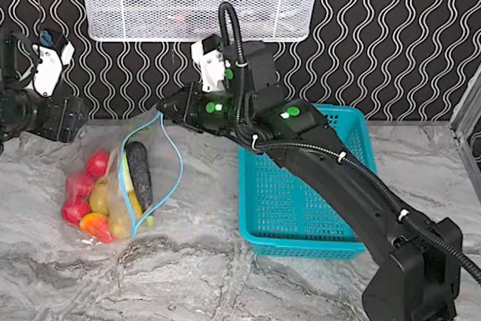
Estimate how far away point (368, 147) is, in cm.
105.5
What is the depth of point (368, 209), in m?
0.589
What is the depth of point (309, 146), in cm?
62.3
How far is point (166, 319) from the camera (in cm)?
93.5
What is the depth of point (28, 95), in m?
0.702
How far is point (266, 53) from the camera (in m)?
0.681
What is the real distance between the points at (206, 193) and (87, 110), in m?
0.392
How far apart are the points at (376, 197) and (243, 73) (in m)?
0.225
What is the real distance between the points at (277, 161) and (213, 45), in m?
0.236
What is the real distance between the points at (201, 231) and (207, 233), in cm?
1.3
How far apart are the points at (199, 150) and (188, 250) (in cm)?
26.1
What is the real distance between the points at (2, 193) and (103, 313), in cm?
35.8
